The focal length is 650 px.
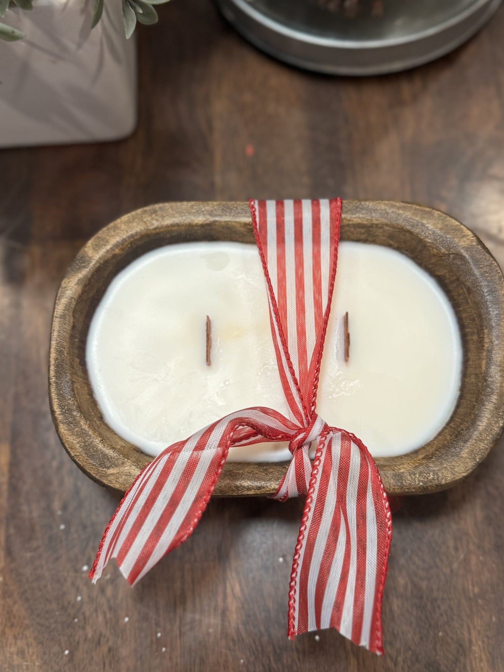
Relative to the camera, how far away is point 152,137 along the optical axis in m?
0.52

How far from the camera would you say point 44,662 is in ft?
1.35

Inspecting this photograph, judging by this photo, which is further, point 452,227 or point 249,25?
point 249,25

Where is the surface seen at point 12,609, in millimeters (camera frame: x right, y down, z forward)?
(-155, 177, 421)

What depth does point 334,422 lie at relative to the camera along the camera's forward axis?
0.38m

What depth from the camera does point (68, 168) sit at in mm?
515

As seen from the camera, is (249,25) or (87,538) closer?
(87,538)

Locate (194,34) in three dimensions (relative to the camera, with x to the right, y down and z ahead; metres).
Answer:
(-0.05, -0.25, 0.54)

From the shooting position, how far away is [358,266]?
1.33ft

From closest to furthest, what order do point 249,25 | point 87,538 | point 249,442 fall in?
point 249,442 < point 87,538 < point 249,25

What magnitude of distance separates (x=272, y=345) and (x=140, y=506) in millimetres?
123

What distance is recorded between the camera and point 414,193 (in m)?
0.51

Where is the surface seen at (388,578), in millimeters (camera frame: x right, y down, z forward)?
(88, 157, 420)

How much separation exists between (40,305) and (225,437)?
22cm

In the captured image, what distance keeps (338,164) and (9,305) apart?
0.28 m

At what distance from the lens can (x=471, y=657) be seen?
40 centimetres

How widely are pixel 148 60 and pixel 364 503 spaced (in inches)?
15.7

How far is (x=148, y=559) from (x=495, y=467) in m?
0.25

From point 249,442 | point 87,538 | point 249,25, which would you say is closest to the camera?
point 249,442

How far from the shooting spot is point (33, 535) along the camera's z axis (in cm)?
44

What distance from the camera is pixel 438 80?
536mm

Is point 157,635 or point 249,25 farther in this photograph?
point 249,25

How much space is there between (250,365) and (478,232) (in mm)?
222
